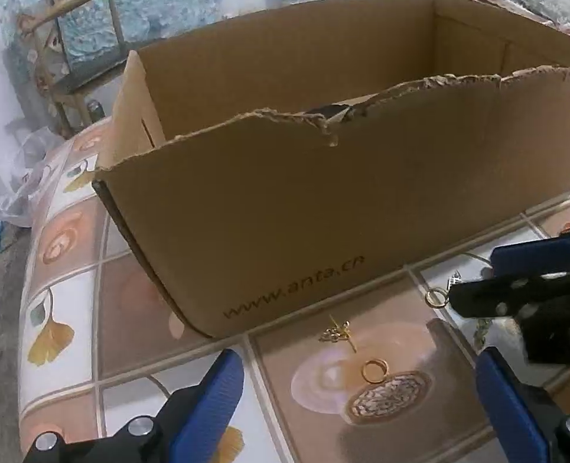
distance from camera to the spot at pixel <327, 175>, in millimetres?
About 135 mm from the camera.
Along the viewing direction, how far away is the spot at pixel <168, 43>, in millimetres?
Its depth is about 269 mm.
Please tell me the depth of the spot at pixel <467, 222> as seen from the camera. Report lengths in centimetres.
19.4 cm or so.
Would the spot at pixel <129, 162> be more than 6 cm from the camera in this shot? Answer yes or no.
yes
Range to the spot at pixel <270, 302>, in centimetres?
Its depth is about 18.0 cm.
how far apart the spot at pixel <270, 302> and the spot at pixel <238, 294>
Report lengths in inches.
About 0.8 in apart.
